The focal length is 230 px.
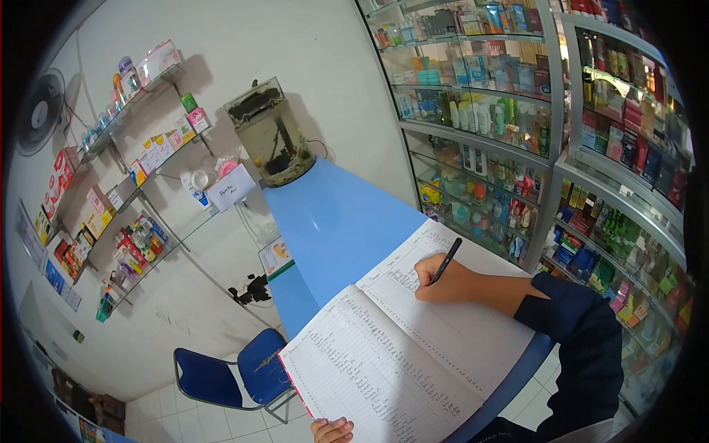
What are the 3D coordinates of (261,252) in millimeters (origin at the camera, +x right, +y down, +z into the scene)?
(-512, 150, 1154)

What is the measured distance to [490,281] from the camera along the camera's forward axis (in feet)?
0.869

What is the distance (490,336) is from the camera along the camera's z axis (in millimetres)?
256

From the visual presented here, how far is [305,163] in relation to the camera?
904mm

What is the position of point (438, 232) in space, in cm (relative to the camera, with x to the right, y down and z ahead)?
(16.4, 1.6, 42.9)

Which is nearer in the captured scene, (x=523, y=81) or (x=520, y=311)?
(x=520, y=311)

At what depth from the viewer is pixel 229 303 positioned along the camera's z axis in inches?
52.33

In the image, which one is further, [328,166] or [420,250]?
[328,166]

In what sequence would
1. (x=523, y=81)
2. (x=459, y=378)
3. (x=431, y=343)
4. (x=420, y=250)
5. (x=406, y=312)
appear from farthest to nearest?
1. (x=523, y=81)
2. (x=420, y=250)
3. (x=406, y=312)
4. (x=431, y=343)
5. (x=459, y=378)

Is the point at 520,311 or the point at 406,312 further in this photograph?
the point at 406,312

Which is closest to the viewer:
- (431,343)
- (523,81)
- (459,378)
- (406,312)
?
(459,378)

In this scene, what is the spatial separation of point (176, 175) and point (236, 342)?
4.686ft

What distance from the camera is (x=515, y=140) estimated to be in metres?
0.941

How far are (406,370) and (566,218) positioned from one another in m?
1.011

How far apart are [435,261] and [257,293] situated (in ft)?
4.720

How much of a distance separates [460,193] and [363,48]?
3.712ft

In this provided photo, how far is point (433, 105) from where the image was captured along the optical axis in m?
1.118

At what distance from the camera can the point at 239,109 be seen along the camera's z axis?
2.500ft

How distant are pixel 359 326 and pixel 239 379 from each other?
124.4 cm

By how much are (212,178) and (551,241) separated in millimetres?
1491

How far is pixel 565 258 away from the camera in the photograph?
0.680 metres

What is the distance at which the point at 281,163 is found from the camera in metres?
0.952

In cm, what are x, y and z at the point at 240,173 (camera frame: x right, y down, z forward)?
(-44.7, -19.8, 78.9)
